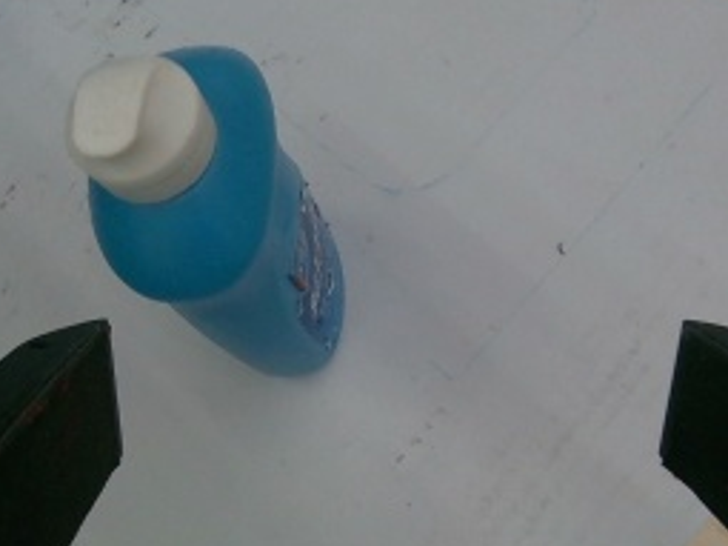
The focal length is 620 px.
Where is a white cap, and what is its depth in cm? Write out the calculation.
Pixel: (144, 132)
Endpoints: (69, 130), (215, 130)
Size in pixels = 215 - 69 = 146 px
Real size ≈ 3.3 cm
Distance = focal length * real size / size in pixels = 620 * 3.3 / 146 = 14.0 cm
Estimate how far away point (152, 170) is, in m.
0.14
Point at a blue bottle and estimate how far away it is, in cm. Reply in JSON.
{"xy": [206, 218], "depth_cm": 15.8}
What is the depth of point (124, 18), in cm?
38.0
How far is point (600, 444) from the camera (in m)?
0.29
